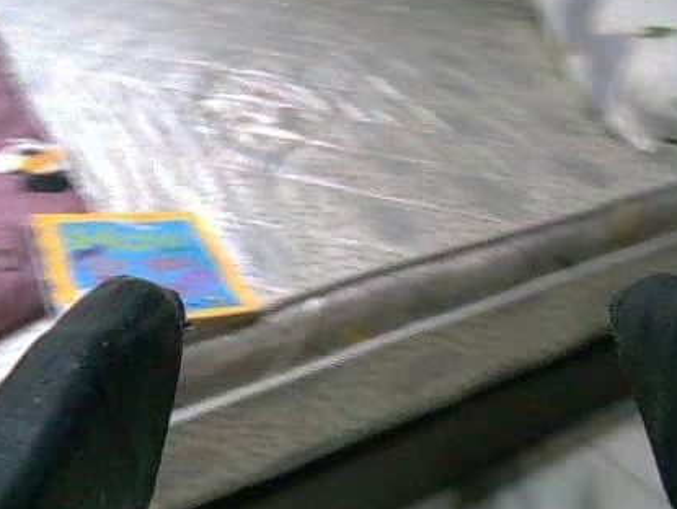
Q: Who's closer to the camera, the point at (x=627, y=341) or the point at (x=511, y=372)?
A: The point at (x=627, y=341)
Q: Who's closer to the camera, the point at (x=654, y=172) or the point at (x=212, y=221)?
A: The point at (x=212, y=221)
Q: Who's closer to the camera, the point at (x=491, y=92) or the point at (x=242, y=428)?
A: The point at (x=242, y=428)
